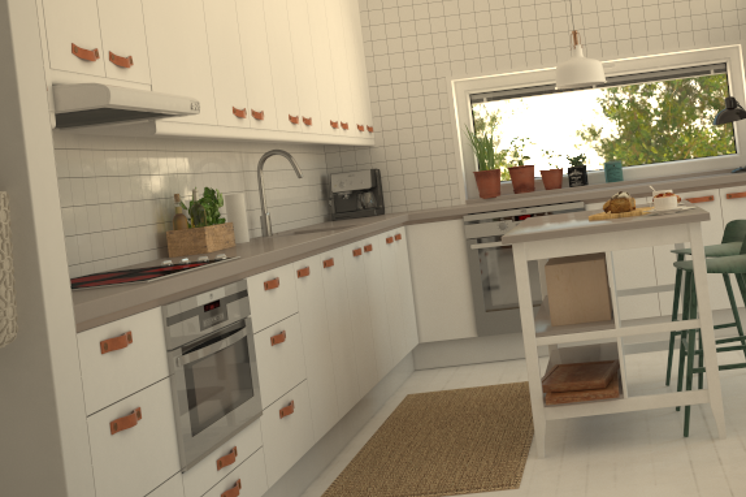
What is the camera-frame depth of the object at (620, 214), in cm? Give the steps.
Edges: (587, 218), (652, 211)
Actual size across the line of sight ~ 27.5 cm
Size in the image = sqrt((652 - 587)**2 + (218 - 211)**2) = 65 px
Focal length ~ 1150 px
Distance from the camera = focal length * actual size / size in the image = 1150 * 27.5 / 65 = 486.5 cm
